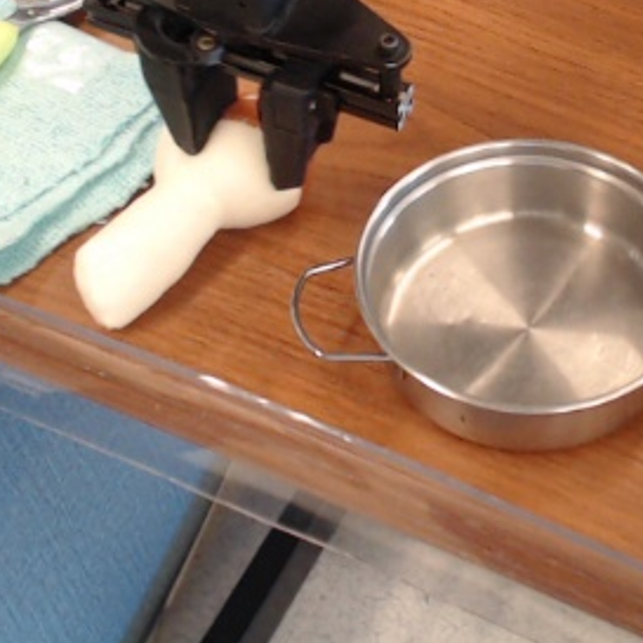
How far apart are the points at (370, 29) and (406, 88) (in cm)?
2.1
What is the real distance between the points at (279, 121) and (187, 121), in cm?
3.6
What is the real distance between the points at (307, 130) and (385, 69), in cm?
3.5
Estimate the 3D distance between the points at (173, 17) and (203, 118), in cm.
4.1
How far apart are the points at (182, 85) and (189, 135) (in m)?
0.02
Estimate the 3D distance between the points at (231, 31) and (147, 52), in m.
0.03
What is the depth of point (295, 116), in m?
0.40
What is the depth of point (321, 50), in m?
0.38
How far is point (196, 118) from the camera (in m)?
0.43
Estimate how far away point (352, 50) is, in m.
0.38
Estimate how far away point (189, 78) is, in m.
0.42
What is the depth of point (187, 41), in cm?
40.9
